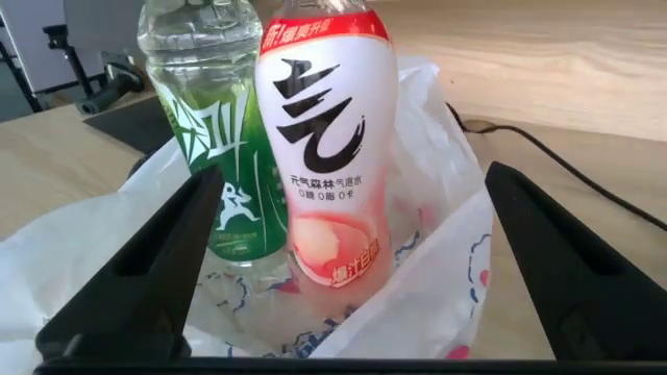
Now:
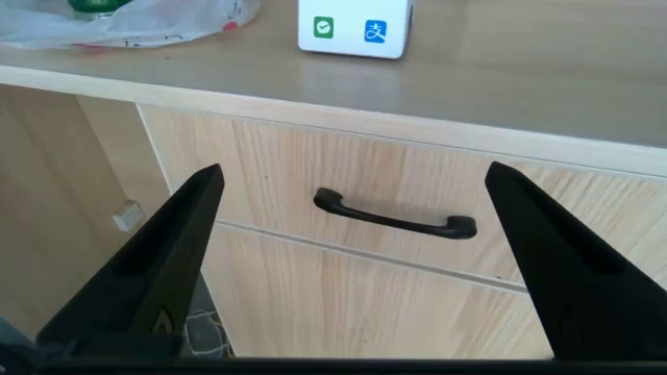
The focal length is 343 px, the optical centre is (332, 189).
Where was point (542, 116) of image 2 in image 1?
out of view
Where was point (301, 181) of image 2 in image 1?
out of view
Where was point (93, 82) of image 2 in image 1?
out of view
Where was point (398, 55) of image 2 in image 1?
out of view
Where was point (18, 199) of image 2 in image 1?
hidden
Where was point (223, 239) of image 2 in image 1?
out of view
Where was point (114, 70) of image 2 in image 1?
out of view
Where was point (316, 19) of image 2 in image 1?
out of view
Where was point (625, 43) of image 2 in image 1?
out of view
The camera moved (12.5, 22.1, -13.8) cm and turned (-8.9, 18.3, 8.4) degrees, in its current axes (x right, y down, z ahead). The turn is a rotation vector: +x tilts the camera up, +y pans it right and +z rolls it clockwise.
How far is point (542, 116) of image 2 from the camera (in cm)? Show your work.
In image 1: out of view, so can't triangulate
Depth by eye ≈ 24.5 cm
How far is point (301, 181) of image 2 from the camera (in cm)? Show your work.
In image 1: out of view, so can't triangulate
Depth by eye ≈ 29.1 cm
